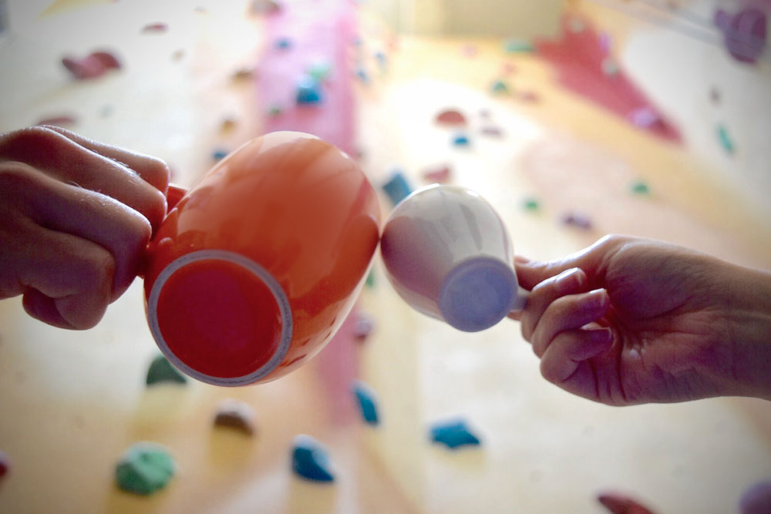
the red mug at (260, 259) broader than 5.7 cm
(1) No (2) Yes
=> (2) Yes
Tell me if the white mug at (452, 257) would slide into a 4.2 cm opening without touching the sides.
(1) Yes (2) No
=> (2) No
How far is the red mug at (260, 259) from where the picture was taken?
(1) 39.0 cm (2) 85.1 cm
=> (1) 39.0 cm
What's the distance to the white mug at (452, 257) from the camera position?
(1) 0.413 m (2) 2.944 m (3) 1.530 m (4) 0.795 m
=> (1) 0.413 m
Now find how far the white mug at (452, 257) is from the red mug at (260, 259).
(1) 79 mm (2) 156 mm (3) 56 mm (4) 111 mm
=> (1) 79 mm
